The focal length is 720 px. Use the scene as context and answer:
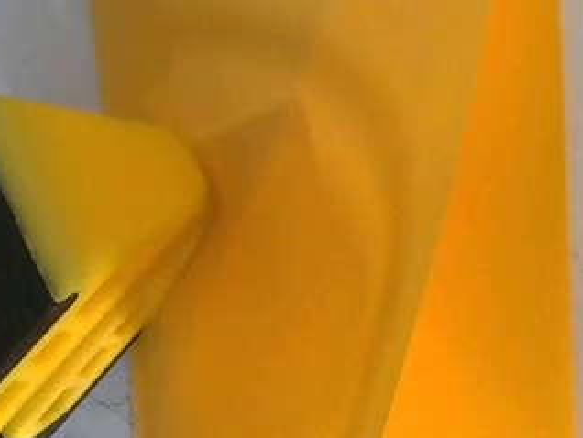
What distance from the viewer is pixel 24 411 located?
12.1 centimetres

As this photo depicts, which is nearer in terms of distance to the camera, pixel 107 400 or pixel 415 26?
pixel 415 26

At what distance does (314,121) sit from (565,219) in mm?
44

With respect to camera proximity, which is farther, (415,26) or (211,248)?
(211,248)

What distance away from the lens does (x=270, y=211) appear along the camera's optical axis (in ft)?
0.433

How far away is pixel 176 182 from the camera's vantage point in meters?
0.124

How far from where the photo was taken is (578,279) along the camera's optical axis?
0.099 m

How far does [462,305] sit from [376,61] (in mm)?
40

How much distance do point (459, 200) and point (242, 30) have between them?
0.052 metres

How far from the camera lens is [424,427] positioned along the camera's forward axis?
4.51 inches

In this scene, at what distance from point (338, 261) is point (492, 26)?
0.043 m

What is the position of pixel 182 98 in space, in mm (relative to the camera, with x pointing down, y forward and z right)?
(-24, 145, -22)

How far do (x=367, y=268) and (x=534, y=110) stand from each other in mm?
35

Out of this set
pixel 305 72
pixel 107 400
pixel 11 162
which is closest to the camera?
pixel 11 162

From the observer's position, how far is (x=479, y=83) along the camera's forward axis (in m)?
0.106

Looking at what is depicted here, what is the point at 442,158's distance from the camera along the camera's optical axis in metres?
0.110

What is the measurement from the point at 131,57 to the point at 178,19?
0.017 meters

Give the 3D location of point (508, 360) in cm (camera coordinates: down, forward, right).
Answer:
(2.0, 10.5, 3.1)

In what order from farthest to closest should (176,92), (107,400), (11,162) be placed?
(107,400), (176,92), (11,162)

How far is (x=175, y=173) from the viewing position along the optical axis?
0.125m

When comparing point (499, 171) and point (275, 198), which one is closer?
point (499, 171)

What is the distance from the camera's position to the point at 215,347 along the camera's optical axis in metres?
0.144

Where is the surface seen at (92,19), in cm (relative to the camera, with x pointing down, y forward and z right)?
(-4.5, 16.2, -4.5)
